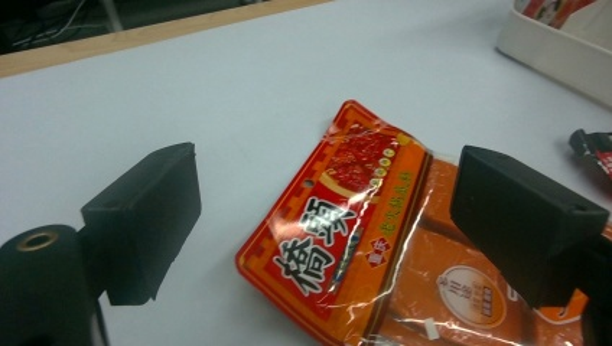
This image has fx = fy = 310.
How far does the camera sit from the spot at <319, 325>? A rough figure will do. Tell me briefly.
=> Estimated at 163 mm.
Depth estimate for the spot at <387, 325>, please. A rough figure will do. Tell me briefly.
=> Around 165 mm.
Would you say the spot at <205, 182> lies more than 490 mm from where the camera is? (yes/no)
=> no
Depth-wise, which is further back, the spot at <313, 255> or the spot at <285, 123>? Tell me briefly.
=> It's the spot at <285, 123>.
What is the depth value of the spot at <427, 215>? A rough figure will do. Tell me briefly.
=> It's about 207 mm away.
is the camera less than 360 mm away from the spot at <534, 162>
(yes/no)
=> yes
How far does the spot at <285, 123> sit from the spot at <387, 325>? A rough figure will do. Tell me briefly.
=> Somewhere around 177 mm.
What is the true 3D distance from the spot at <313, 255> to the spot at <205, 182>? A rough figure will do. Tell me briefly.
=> Somewhere around 96 mm.
